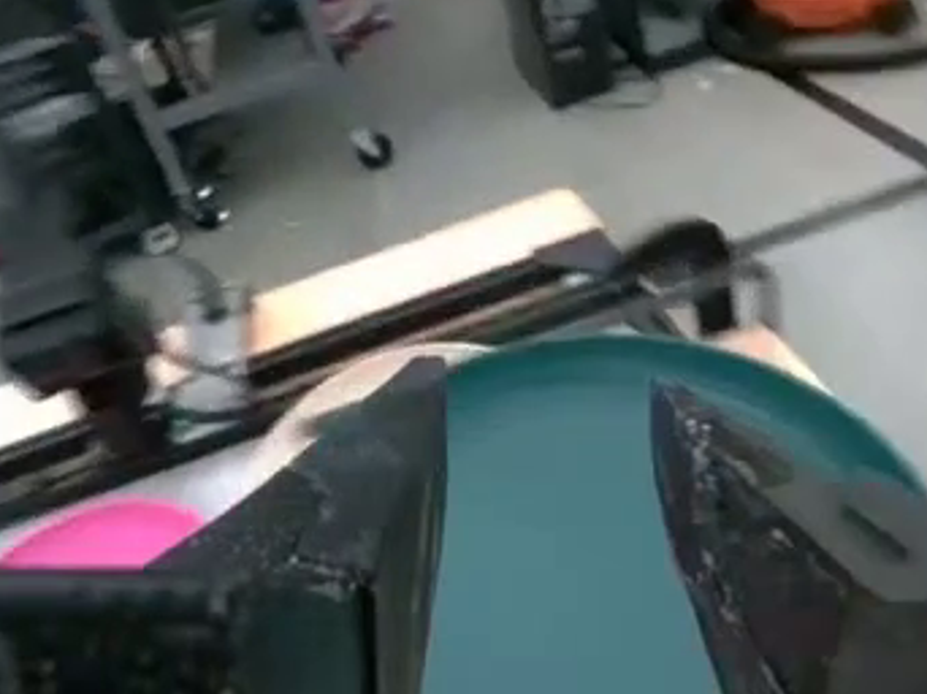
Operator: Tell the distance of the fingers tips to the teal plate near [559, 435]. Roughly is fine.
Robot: approximately 20 cm
